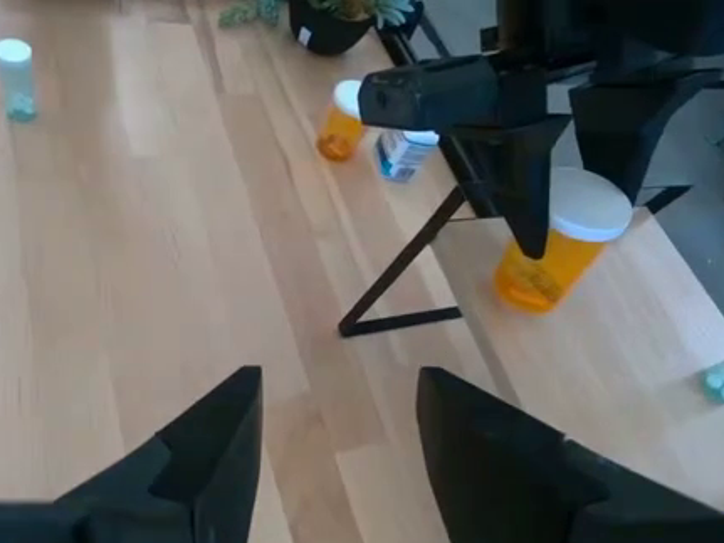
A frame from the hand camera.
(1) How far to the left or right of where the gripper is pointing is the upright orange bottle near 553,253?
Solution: right 11.9 cm
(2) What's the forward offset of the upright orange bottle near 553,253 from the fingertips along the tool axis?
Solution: 15.9 cm
